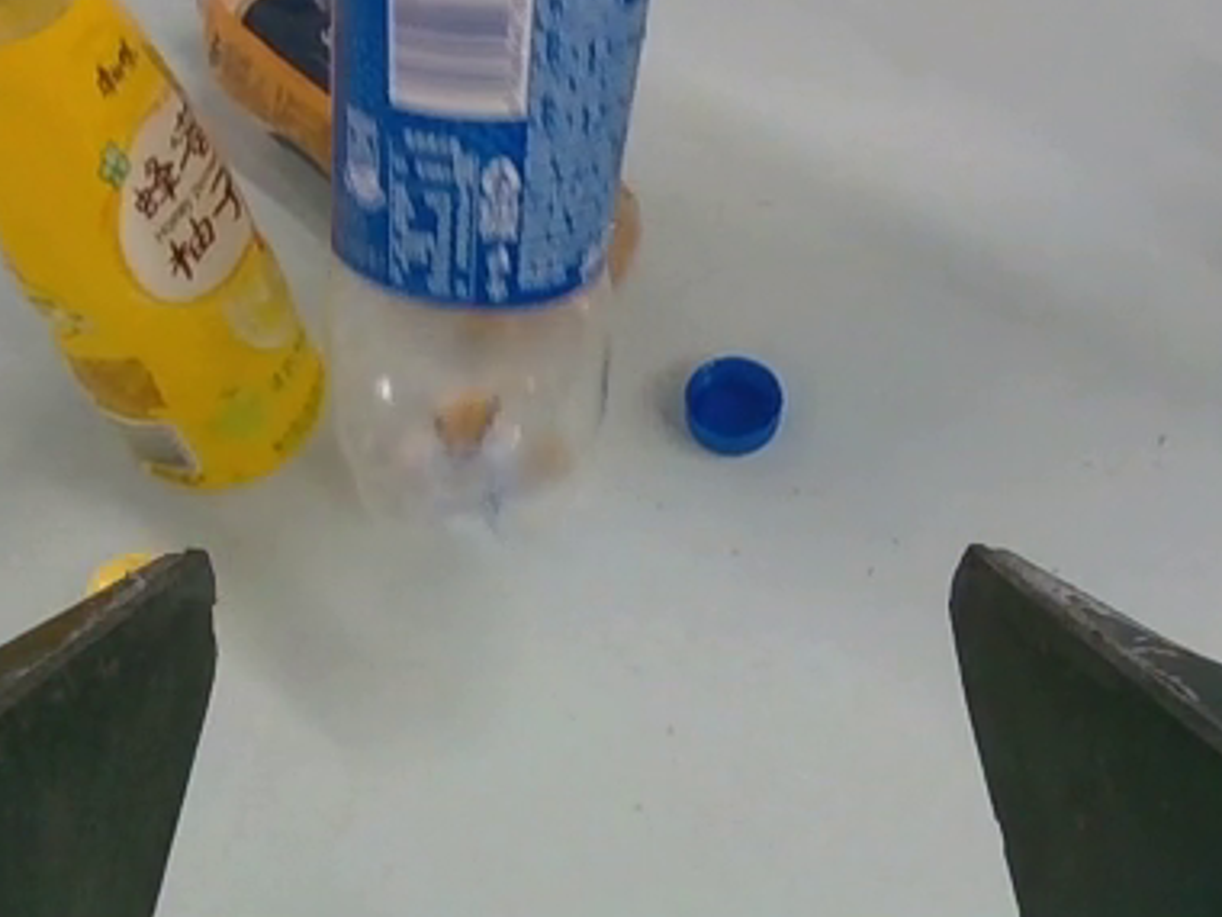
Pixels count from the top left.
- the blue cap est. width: 2.9 cm
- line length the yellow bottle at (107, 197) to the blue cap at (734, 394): 19.3 cm
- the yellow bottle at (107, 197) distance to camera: 29.6 cm
